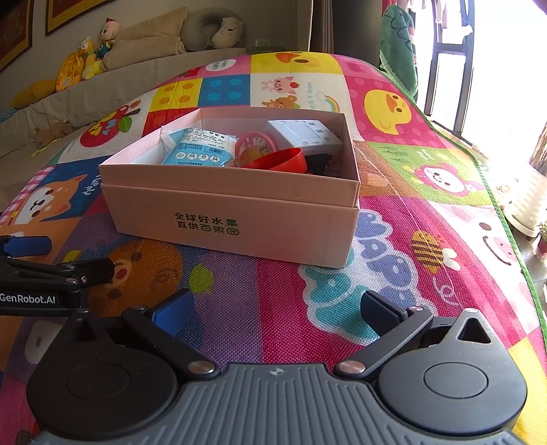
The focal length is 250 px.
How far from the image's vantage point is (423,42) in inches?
82.77

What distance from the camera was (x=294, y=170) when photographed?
19.2cm

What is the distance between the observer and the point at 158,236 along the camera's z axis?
19.3cm

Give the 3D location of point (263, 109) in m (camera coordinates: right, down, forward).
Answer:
(-0.017, -0.159, 0.304)

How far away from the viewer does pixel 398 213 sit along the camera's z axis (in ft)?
0.778

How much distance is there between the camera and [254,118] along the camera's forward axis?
1.019 feet

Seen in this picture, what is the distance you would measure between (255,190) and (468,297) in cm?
17.8

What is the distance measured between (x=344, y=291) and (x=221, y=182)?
4.22 inches

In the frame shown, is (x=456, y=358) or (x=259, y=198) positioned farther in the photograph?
(x=259, y=198)

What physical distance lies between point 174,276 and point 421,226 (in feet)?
0.735

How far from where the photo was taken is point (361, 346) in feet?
0.431

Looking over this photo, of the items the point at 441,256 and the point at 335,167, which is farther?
the point at 335,167

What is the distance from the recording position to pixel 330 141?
0.259 metres

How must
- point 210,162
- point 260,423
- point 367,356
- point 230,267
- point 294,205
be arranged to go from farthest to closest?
1. point 210,162
2. point 230,267
3. point 294,205
4. point 367,356
5. point 260,423

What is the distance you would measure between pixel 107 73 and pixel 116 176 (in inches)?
53.08

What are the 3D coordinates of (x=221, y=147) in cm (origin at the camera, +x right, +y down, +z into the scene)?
(-5.5, -8.3, 23.6)

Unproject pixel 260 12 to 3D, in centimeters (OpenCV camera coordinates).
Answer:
(-8.6, -115.1, 96.8)

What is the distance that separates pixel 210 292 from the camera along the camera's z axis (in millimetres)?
163

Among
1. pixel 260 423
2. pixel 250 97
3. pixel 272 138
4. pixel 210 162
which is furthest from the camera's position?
pixel 250 97

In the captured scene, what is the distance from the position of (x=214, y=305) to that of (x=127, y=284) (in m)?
0.071

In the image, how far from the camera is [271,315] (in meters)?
0.150

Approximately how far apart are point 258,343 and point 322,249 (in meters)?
0.076
